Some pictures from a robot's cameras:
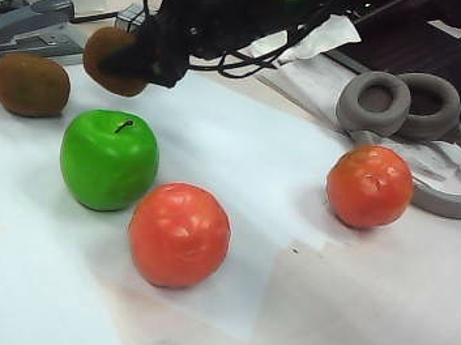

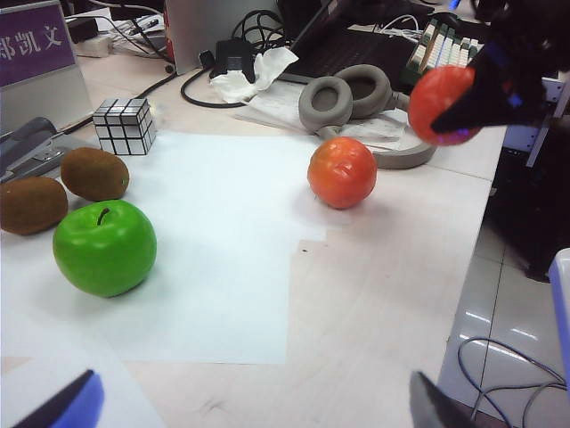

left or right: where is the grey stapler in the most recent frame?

left

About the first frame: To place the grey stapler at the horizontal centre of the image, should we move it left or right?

right

